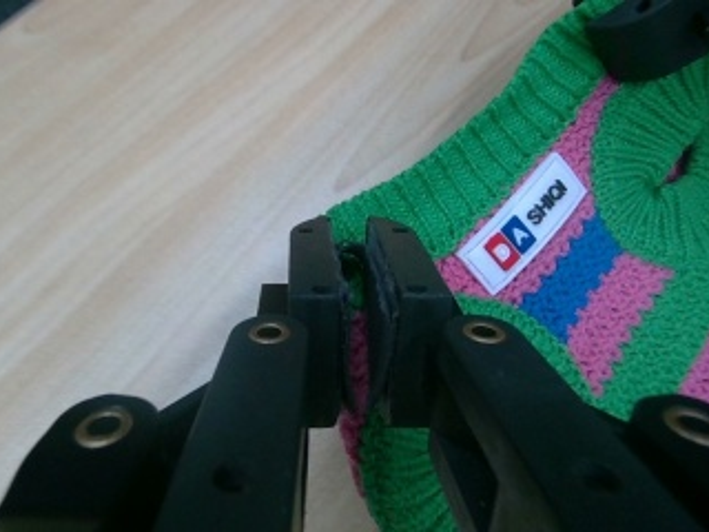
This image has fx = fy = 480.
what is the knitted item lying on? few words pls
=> a light wood-grain surface
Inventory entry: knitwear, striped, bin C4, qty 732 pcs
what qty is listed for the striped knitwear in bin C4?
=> The listed quantity is 732 pcs.
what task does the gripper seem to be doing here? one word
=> Grasping
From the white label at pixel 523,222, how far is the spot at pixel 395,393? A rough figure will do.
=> approx. 7 cm
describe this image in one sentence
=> A black two-jaw gripper is closed on the edge of a green, pink and blue knitted item with a DA SHIQI label, lying on a pale wood-look surface.
